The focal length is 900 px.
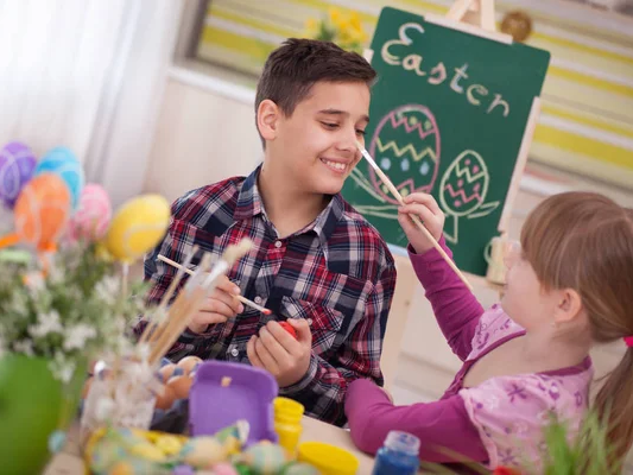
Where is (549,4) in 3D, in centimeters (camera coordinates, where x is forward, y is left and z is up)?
(366, -94, 95)

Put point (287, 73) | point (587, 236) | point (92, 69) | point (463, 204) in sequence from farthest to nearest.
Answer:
point (92, 69) > point (463, 204) > point (287, 73) > point (587, 236)

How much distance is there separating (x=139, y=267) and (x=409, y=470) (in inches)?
107

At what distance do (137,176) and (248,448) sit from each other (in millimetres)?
3062

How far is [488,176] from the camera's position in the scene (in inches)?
103

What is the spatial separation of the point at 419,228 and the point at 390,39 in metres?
1.08

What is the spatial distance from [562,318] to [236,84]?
2.96 m

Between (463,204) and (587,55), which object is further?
(587,55)

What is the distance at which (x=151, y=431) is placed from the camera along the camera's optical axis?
1.07 m

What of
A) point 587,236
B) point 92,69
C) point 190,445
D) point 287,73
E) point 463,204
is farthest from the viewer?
point 92,69

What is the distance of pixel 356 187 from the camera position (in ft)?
8.51

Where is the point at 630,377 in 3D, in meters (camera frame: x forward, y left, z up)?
(1.34, -0.47, -0.21)

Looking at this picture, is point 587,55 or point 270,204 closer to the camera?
point 270,204

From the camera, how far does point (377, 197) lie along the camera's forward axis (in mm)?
2596

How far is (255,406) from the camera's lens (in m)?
1.15

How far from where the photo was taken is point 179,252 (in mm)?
1741

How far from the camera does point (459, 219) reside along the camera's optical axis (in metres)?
2.62

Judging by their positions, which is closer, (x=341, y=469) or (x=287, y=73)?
(x=341, y=469)

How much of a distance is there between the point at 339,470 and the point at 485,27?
180 cm

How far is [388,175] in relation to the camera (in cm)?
262

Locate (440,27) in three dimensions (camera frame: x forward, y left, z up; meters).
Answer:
(2.60, -0.36, 0.60)

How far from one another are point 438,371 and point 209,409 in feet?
8.69

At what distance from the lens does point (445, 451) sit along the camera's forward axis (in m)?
1.26
